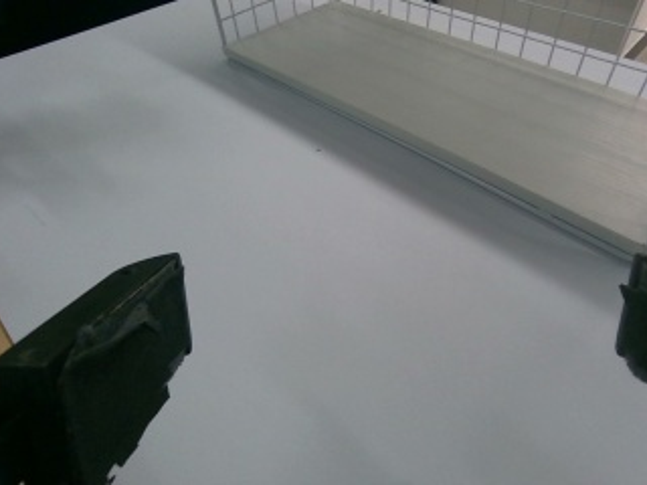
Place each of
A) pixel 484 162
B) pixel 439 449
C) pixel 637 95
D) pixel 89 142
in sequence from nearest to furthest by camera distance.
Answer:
pixel 439 449
pixel 484 162
pixel 637 95
pixel 89 142

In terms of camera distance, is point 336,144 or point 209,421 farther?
point 336,144

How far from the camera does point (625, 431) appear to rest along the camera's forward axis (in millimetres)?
175

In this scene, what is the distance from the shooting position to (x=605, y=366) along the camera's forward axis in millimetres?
194

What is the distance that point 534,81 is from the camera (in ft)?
1.11

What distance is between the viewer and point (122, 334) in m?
0.07

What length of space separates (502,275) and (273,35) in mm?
335

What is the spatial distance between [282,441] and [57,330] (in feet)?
0.49

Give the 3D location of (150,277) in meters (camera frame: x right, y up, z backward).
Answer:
(-0.030, -0.006, -0.081)

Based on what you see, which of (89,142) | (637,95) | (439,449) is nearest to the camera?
(439,449)

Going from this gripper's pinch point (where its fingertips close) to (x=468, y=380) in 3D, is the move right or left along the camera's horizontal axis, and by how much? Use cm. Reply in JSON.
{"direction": "right", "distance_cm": 4.8}

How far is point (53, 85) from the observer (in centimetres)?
43.6

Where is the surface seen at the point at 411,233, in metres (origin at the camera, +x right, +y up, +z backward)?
(0.054, 0.006, -0.264)

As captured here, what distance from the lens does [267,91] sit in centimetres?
39.2

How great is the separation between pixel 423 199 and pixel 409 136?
0.05m

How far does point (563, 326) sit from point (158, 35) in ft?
1.62

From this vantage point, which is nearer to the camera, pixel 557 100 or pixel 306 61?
pixel 557 100

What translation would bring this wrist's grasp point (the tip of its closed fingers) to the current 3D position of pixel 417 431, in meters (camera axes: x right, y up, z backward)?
(0.022, -0.075, -0.076)

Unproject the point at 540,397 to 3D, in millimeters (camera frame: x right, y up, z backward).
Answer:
(98, -70, -189)

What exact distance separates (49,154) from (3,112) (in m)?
0.10

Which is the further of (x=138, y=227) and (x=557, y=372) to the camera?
(x=138, y=227)

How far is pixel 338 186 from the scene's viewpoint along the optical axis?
299 millimetres

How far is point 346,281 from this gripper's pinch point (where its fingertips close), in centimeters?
13.5

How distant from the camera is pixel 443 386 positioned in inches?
7.81

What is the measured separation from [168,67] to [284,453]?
1.274 feet

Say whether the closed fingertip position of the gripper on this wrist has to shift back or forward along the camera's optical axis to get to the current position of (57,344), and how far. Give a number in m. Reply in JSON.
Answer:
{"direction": "back", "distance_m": 0.051}

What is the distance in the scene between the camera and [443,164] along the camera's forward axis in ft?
0.98
